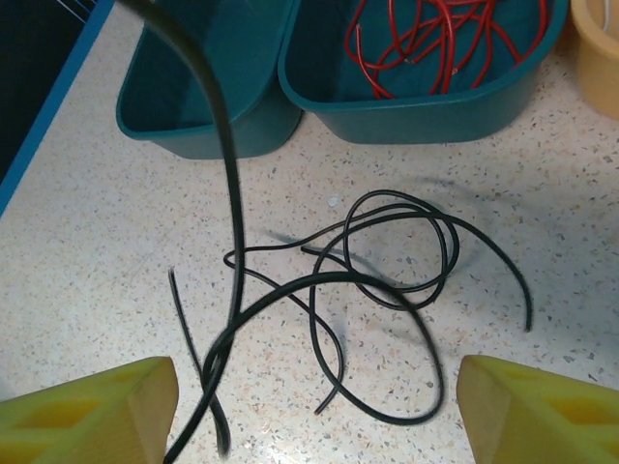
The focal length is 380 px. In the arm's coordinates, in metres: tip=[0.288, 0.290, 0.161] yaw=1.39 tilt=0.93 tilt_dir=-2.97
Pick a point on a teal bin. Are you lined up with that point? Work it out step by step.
Teal bin: pixel (162, 106)
Spot straight below the gripper: (424, 385)
Gap right in the image ≈ -0.207 m
Gap up in the image ≈ 0.248 m
Image right, in the arm's axes = (cos(yaw), sin(yaw)) = (cos(1.39), sin(1.39)) = (0.180, 0.984)
Image up, in the arm's axes = (-sin(yaw), cos(yaw)) = (-0.984, 0.180)
Move = gap right × image right + gap up × image up = -0.207 × (0.180, 0.984) + 0.248 × (-0.984, 0.180) = (-0.281, -0.159) m
Goal = tip + move = (0.288, 0.290) + (-0.281, -0.159) = (0.007, 0.131) m
Length of the move = √((-0.281)² + (-0.159)²) = 0.323 m
Lined up (within 0.02 m)? 0.323 ≥ 0.02, so no
